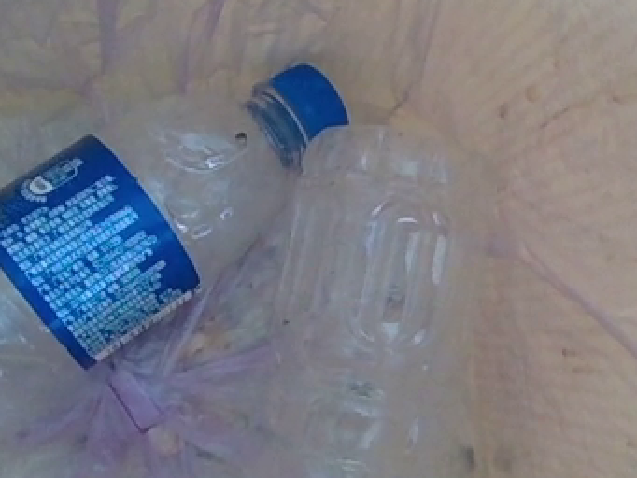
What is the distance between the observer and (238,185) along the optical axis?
0.231m

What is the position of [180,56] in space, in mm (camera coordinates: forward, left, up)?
(221, 41, 54)

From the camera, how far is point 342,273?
208 millimetres

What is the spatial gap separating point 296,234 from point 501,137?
0.067 meters

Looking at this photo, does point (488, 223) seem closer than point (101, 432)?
Yes

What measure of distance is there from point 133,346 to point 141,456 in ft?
0.124

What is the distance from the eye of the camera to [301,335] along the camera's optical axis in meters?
0.216

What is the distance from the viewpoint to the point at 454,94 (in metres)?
0.214

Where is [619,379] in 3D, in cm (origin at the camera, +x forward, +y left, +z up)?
(17.6, -7.5, -3.5)

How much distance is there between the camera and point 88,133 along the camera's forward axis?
0.232 m

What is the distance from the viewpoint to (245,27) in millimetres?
211

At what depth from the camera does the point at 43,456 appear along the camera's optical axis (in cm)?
24.3

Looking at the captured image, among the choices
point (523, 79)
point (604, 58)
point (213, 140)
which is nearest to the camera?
point (604, 58)

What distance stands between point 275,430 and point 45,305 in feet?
0.257

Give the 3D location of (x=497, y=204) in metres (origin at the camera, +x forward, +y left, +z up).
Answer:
(0.217, -0.054, 0.010)

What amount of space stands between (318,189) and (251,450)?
3.68 inches

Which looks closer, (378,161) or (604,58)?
(604,58)

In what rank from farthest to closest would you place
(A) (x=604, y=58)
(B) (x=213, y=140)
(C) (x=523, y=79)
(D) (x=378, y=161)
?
(B) (x=213, y=140), (D) (x=378, y=161), (C) (x=523, y=79), (A) (x=604, y=58)

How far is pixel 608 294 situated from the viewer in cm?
17.3

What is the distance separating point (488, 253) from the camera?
8.86 inches

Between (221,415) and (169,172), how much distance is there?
8.6cm

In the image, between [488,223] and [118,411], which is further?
[118,411]

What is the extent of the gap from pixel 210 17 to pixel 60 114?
0.061 meters
